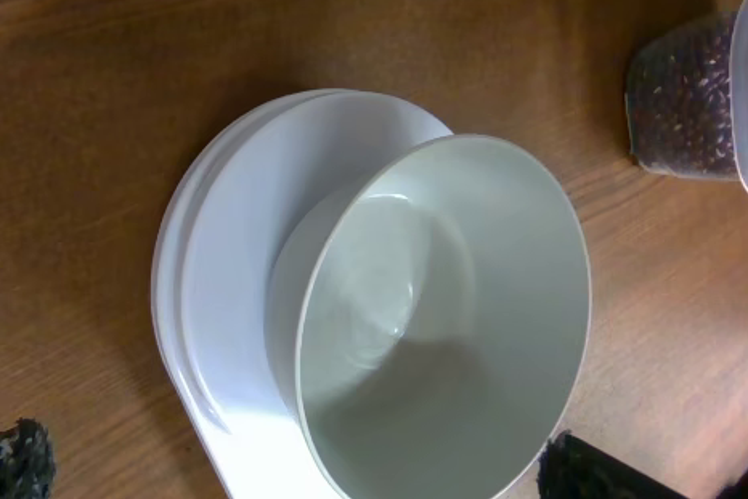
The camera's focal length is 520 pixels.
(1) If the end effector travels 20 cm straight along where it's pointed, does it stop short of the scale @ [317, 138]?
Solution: No.
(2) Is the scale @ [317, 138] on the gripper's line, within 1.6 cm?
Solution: No.
